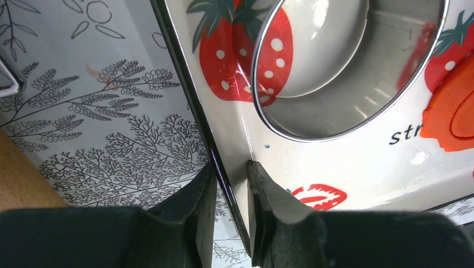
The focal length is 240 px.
(1) State the lateral offset of the carrot slice at pixel [448, 114] with respect to the gripper tips.
Solution: right: 14.7 cm
